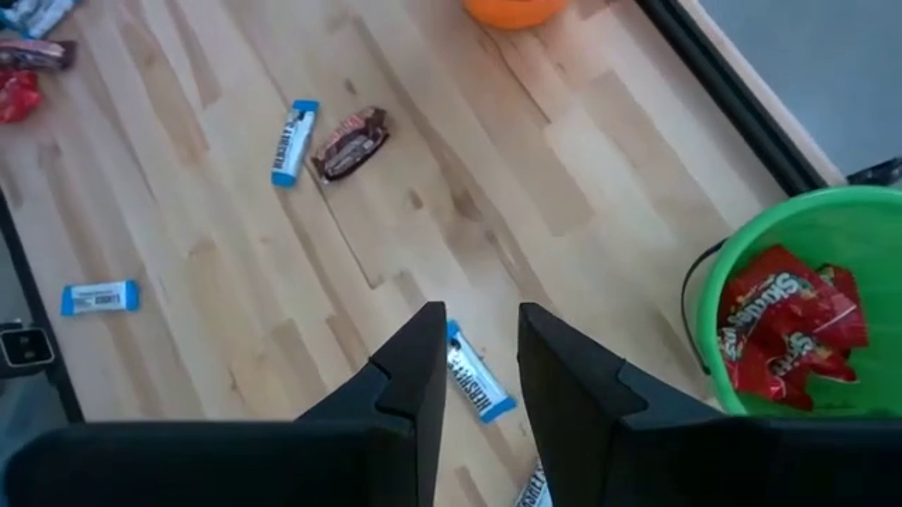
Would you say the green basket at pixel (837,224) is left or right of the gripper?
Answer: Right
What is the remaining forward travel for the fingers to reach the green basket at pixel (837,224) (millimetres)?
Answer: 185mm
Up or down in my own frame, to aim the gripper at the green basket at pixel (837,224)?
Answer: Down
